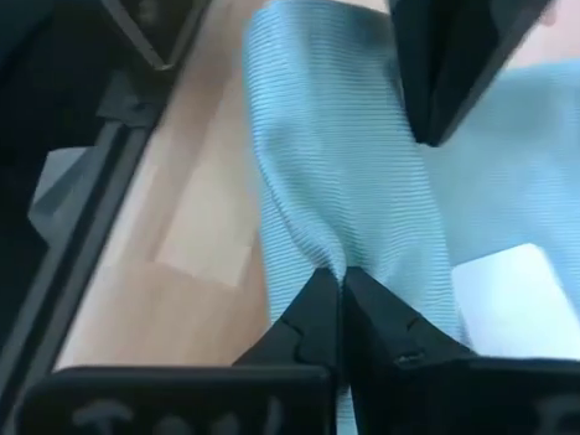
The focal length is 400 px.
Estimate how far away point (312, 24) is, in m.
0.108
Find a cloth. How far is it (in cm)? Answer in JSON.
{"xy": [386, 205], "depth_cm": 11.5}
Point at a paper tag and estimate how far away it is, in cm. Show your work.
Pixel: (521, 319)
Edge pixels: (466, 331), (568, 299)
Apparent span = sqrt((568 - 466)^2 + (331 - 299)^2) = 107 px
Real span ≈ 3.6 cm
Depth = focal length * real span / apparent span = 400 * 3.6 / 107 = 13.5 cm
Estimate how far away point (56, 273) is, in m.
0.153
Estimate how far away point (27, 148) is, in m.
0.443
